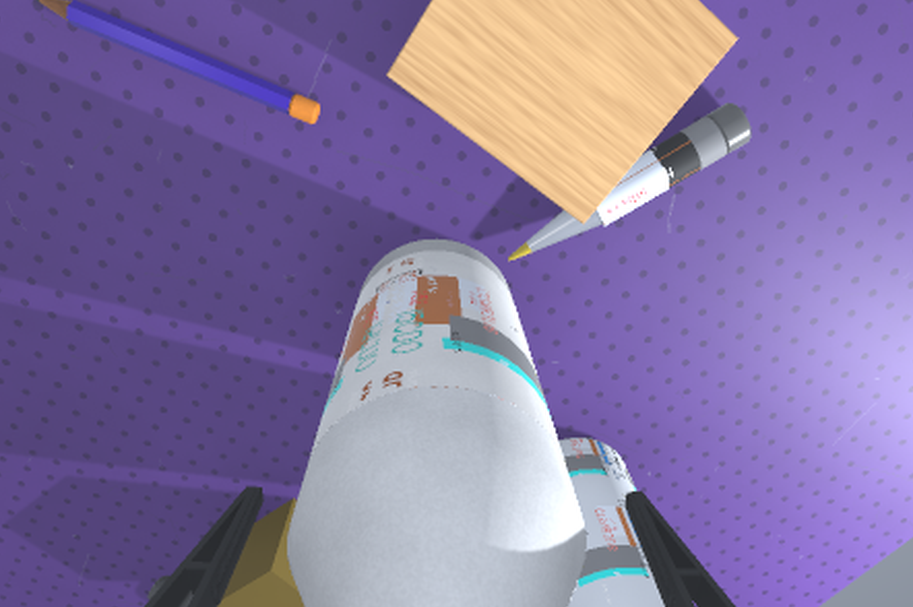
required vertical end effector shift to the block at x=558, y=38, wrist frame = up 0.112 m
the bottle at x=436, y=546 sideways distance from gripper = left 0.001 m
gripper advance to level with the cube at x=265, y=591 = 0.057 m
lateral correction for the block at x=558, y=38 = right
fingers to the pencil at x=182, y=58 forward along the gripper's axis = 0.091 m
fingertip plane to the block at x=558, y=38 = 0.020 m
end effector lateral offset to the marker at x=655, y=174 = right 0.075 m
